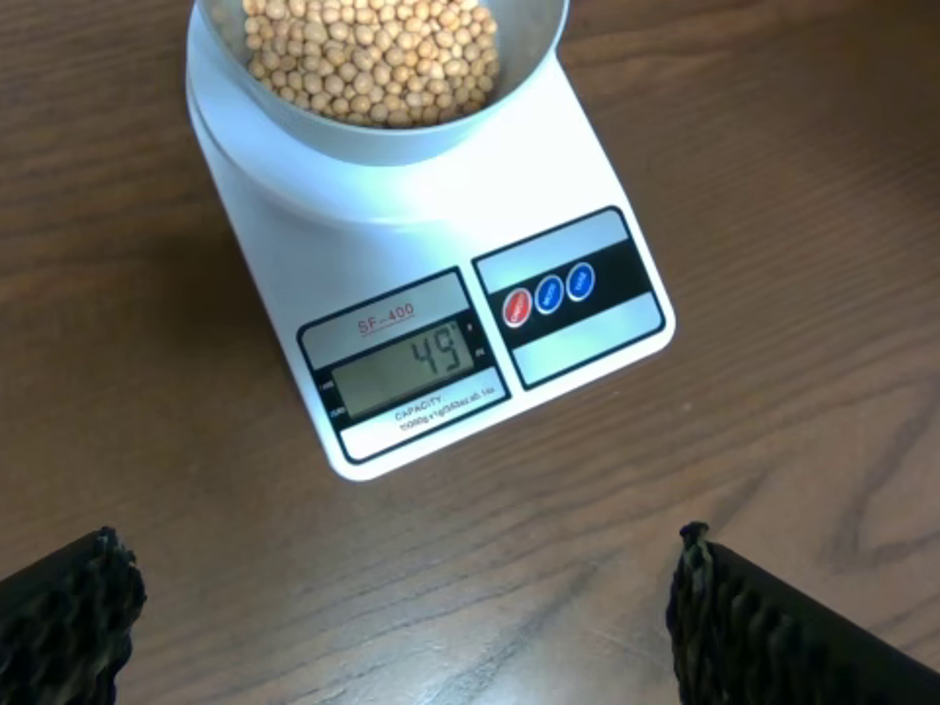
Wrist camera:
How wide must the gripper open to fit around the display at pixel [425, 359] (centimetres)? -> Approximately 2.0 centimetres
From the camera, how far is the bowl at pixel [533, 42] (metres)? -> Approximately 0.214 metres
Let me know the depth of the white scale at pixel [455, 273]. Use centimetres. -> Approximately 24.7 centimetres
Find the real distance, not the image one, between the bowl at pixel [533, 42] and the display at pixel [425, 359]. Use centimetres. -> Approximately 11.6 centimetres
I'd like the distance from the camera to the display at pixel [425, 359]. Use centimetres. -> Approximately 24.2 centimetres
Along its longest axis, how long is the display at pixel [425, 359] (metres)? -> Approximately 0.051 metres
